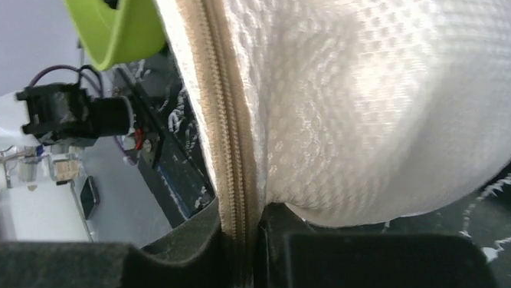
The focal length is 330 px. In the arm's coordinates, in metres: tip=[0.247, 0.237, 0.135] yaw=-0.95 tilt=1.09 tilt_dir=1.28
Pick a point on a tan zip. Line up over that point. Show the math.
Tan zip: at (214, 94)
Where the gripper would land: (382, 161)
Error right in the picture: about 0.044 m (measured parallel to the ground, though from here the point appears left of the landing spot)
Error up in the picture: about 0.037 m
Picture right, in the arm's axes = (cos(yaw), sin(yaw)) = (cos(-0.95), sin(-0.95)) = (0.582, -0.813)
Picture up, in the arm's axes = (-sin(yaw), cos(yaw)) = (0.813, 0.582)
Move = error right * picture right + error up * picture up = 0.044 * (0.582, -0.813) + 0.037 * (0.813, 0.582) = (0.056, -0.014) m
New position = tip + move = (0.247, 0.237) + (0.056, -0.014) = (0.303, 0.223) m
Length of the move = sqrt(0.056^2 + (-0.014)^2) = 0.058 m
Already lined up (within 0.02 m)? 0.058 >= 0.02, so no
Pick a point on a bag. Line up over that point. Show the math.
Bag: at (367, 67)
Where the gripper would land: (382, 161)
Error right in the picture: about 0.052 m (measured parallel to the ground, though from here the point appears left of the landing spot)
Error up in the picture: about 0.047 m
Picture right, in the arm's axes = (cos(yaw), sin(yaw)) = (cos(-0.95), sin(-0.95)) = (0.582, -0.813)
Picture up, in the arm's axes = (-sin(yaw), cos(yaw)) = (0.813, 0.582)
Move = error right * picture right + error up * picture up = 0.052 * (0.582, -0.813) + 0.047 * (0.813, 0.582) = (0.068, -0.015) m
New position = tip + move = (0.247, 0.237) + (0.068, -0.015) = (0.315, 0.222) m
Length of the move = sqrt(0.068^2 + (-0.015)^2) = 0.070 m
Already lined up (within 0.02 m)? 0.070 >= 0.02, so no
